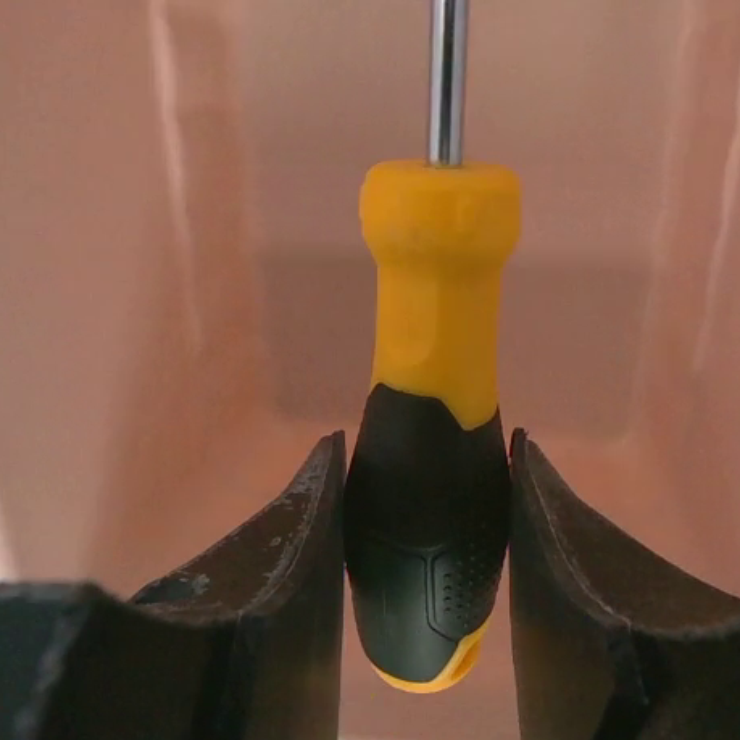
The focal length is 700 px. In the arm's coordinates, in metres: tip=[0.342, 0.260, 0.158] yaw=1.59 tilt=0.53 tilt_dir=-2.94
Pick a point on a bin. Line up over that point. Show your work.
Bin: at (234, 226)
Spot straight below the gripper: (433, 449)
Error right in the picture ≈ -0.092 m
Error up in the picture ≈ 0.024 m
Picture right, in the arm's axes = (cos(yaw), sin(yaw)) = (cos(1.59), sin(1.59)) = (-0.019, 1.000)
Picture up, in the arm's axes = (-sin(yaw), cos(yaw)) = (-1.000, -0.019)
Move = error right * picture right + error up * picture up = -0.092 * (-0.019, 1.000) + 0.024 * (-1.000, -0.019) = (-0.022, -0.092) m
Target = tip + move = (0.342, 0.260) + (-0.022, -0.092) = (0.320, 0.168) m
Distance to move = sqrt((-0.022)^2 + (-0.092)^2) = 0.095 m
Lined up to begin with (within 0.02 m)? 0.095 >= 0.02, so no
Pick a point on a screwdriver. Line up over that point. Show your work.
Screwdriver: at (439, 307)
Spot straight below the gripper: (433, 449)
Error right in the picture ≈ 0.003 m
Error up in the picture ≈ 0.039 m
Picture right, in the arm's axes = (cos(yaw), sin(yaw)) = (cos(1.59), sin(1.59)) = (-0.019, 1.000)
Picture up, in the arm's axes = (-sin(yaw), cos(yaw)) = (-1.000, -0.019)
Move = error right * picture right + error up * picture up = 0.003 * (-0.019, 1.000) + 0.039 * (-1.000, -0.019) = (-0.039, 0.002) m
Target = tip + move = (0.342, 0.260) + (-0.039, 0.002) = (0.303, 0.262) m
Distance to move = sqrt((-0.039)^2 + 0.002^2) = 0.039 m
Lined up to begin with (within 0.02 m)? 0.039 >= 0.02, so no
